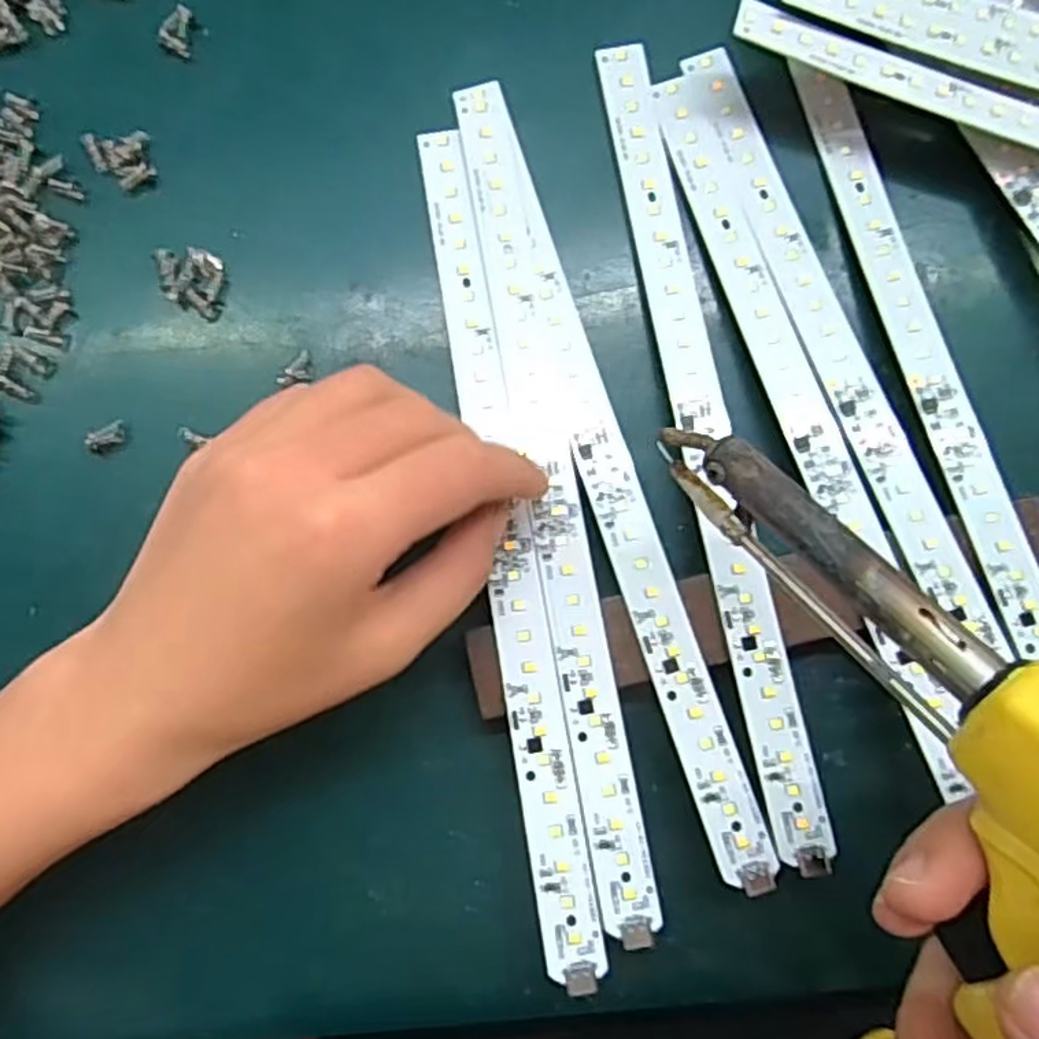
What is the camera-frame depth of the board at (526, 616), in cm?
27.1
